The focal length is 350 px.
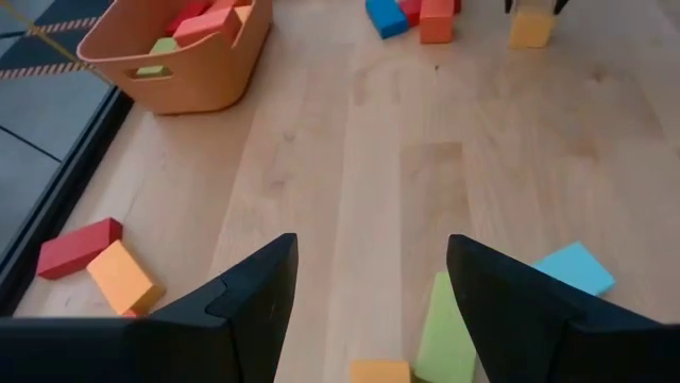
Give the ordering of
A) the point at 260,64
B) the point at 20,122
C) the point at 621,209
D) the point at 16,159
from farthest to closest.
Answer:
1. the point at 20,122
2. the point at 16,159
3. the point at 260,64
4. the point at 621,209

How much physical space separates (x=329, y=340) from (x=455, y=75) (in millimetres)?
249

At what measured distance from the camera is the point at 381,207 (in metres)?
0.254

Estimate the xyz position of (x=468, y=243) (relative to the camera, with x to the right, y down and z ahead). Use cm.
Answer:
(3.5, 1.4, 9.7)

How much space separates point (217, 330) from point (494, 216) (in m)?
0.218

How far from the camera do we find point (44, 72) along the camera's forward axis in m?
2.211

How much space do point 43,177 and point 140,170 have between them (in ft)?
5.983

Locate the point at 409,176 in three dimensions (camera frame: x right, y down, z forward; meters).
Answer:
(0.051, -0.014, 0.264)

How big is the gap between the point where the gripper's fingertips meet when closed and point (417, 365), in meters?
0.105

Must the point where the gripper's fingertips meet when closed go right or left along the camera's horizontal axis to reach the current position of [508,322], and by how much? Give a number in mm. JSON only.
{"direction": "right", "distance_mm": 26}

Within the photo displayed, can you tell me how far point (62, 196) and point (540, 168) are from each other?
1.312ft

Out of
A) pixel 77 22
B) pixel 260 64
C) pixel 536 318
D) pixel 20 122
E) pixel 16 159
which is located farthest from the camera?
pixel 77 22

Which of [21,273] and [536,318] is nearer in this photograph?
[536,318]

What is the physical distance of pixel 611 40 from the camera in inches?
11.76

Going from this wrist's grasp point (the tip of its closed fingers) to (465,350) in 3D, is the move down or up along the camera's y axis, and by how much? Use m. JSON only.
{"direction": "down", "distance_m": 0.063}

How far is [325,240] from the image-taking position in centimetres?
24.8

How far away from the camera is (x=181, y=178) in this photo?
1.018 feet

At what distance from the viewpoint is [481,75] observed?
1.007 ft

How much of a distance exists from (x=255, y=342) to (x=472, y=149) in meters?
0.238

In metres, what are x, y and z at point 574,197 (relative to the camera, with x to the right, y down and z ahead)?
(0.156, 0.002, 0.229)

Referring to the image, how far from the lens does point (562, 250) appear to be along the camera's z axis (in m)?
0.199

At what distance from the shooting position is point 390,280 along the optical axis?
0.733 ft

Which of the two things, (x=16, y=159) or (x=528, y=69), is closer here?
(x=528, y=69)

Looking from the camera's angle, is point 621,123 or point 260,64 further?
point 260,64

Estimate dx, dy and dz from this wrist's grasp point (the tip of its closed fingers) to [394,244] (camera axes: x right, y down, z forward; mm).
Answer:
(26, 15, 127)

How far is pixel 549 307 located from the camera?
63 mm

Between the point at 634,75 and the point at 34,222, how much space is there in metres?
0.510
